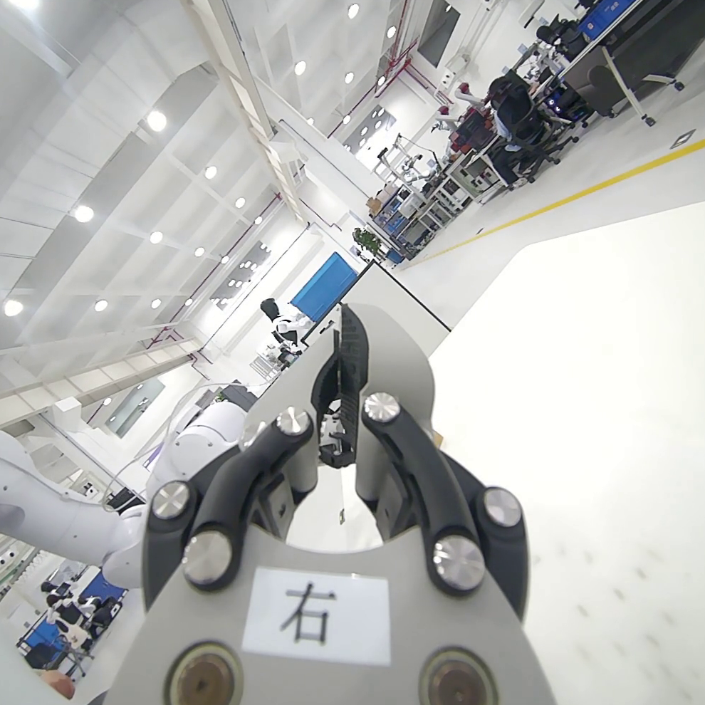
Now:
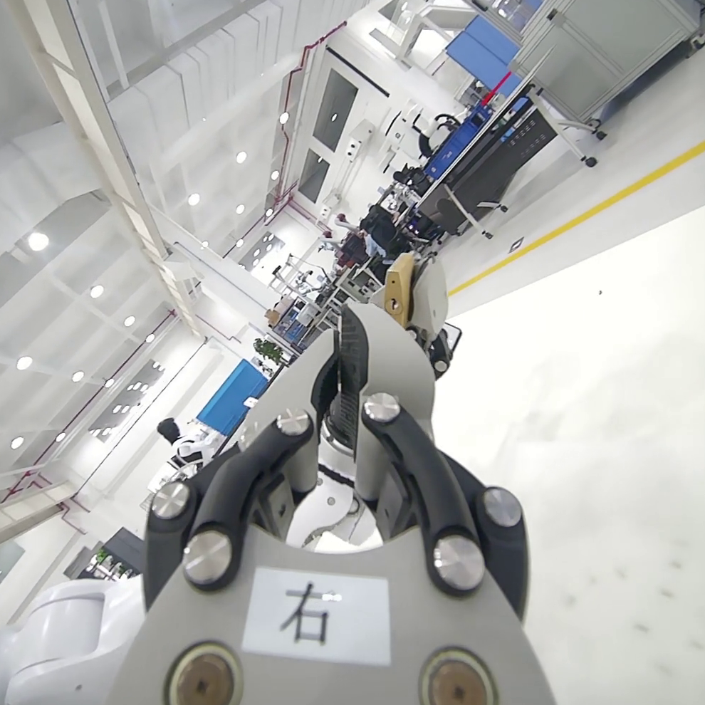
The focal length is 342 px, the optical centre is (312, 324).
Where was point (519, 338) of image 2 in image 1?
[609, 281]
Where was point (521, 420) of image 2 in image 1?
[569, 374]
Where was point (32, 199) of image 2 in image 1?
[148, 76]
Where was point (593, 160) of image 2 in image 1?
out of view
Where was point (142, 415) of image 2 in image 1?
[252, 291]
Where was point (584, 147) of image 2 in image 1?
out of view
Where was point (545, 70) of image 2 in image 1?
out of view
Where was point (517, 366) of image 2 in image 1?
[592, 313]
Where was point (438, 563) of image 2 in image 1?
on the gripper
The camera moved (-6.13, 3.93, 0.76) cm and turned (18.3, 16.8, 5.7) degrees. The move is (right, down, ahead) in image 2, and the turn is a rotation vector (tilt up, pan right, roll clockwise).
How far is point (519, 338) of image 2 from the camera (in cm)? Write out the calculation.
Match in image 1: (609, 281)
Lens distortion: too large to triangulate
Depth by eye: about 46.3 cm
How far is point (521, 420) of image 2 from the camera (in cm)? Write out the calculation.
Match in image 1: (569, 374)
Lens distortion: too large to triangulate
Depth by eye: about 37.0 cm
